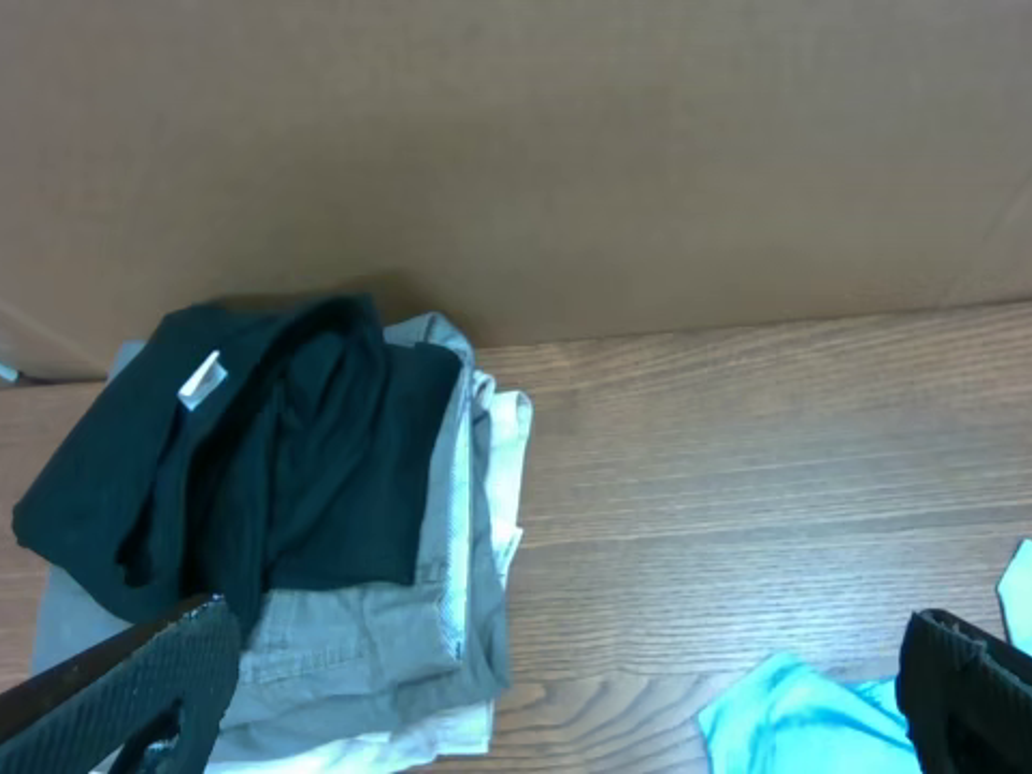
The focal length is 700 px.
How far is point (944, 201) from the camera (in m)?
0.43
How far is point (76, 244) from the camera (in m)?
0.41
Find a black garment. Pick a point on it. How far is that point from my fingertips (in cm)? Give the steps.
Where the fingertips would meet: at (566, 636), depth ≈ 9.5 cm
Black garment: at (237, 497), depth ≈ 36.8 cm
Ahead = object depth − fingertip depth = 36.8 − 9.5 = 27.3 cm
Right of the fingertips ≈ -17.6 cm
Down from the fingertips ≈ 2.4 cm
Distance = √(ahead² + right² + down²) = √(27.3² + (-17.6)² + 2.4²) = 32.6 cm
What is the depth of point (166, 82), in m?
0.31
